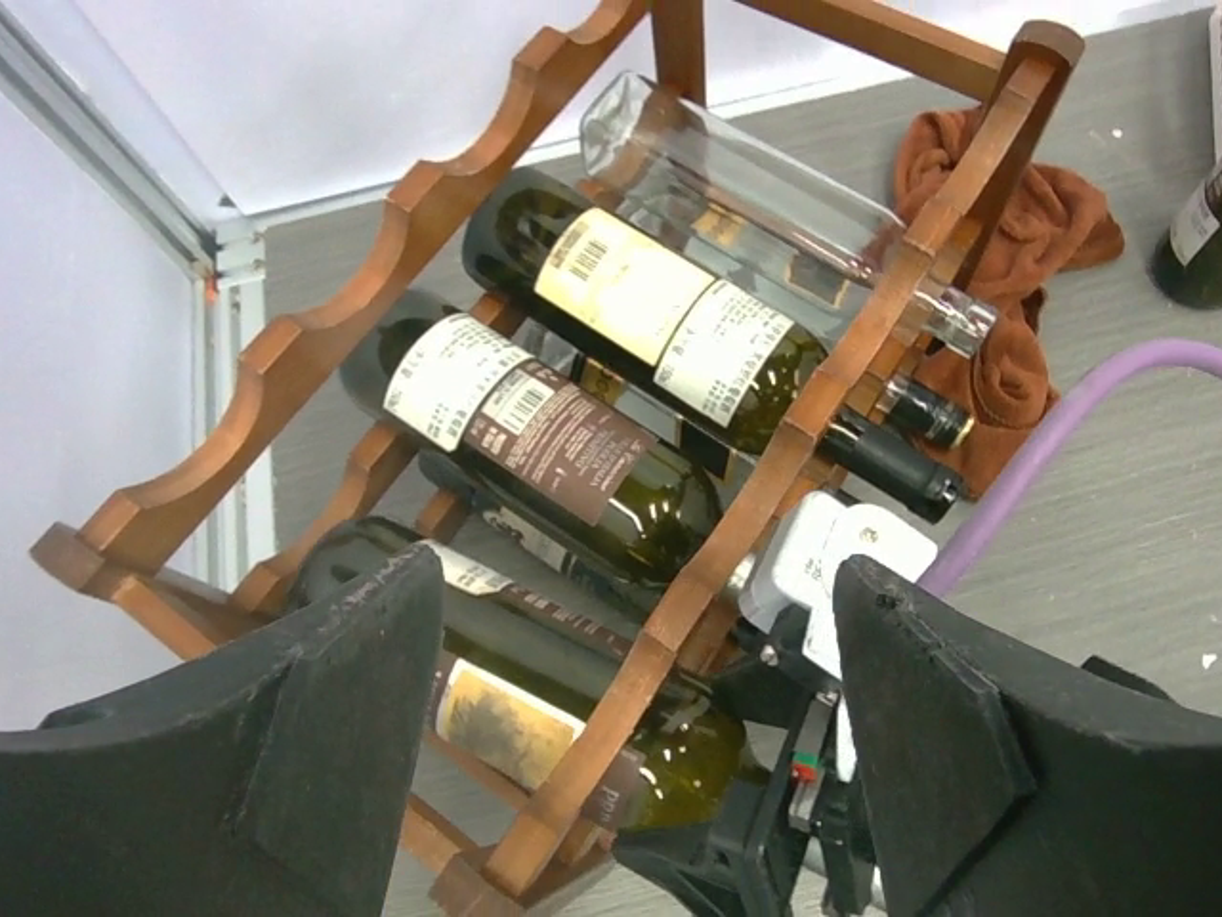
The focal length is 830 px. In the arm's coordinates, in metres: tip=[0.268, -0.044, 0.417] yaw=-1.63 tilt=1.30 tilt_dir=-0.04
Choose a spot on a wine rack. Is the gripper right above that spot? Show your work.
Wine rack: pixel (105, 558)
Going straight down, the gripper lands at: (698, 759)
Error right in the picture ≈ -0.218 m
Error up in the picture ≈ 0.052 m
Picture right, in the arm's axes = (cos(yaw), sin(yaw)) = (cos(-1.63), sin(-1.63)) = (-0.059, -0.998)
Picture up, in the arm's axes = (-sin(yaw), cos(yaw)) = (0.998, -0.059)
Move = error right × picture right + error up × picture up = -0.218 × (-0.059, -0.998) + 0.052 × (0.998, -0.059) = (0.065, 0.214) m
New position = tip + move = (0.268, -0.044) + (0.065, 0.214) = (0.333, 0.170) m
Length of the move = √(0.065² + 0.214²) = 0.224 m
Lined up (within 0.02 m)? 0.224 ≥ 0.02, so no
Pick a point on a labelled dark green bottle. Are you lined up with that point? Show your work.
Labelled dark green bottle: pixel (617, 497)
Going straight down, the gripper lands at: (698, 759)
Error right in the picture ≈ -0.030 m
Error up in the picture ≈ 0.100 m
Picture right, in the arm's axes = (cos(yaw), sin(yaw)) = (cos(-1.63), sin(-1.63)) = (-0.059, -0.998)
Picture up, in the arm's axes = (-sin(yaw), cos(yaw)) = (0.998, -0.059)
Move = error right × picture right + error up × picture up = -0.030 × (-0.059, -0.998) + 0.100 × (0.998, -0.059) = (0.102, 0.024) m
New position = tip + move = (0.268, -0.044) + (0.102, 0.024) = (0.370, -0.020) m
Length of the move = √(0.102² + 0.024²) = 0.105 m
Lined up (within 0.02 m)? 0.105 ≥ 0.02, so no
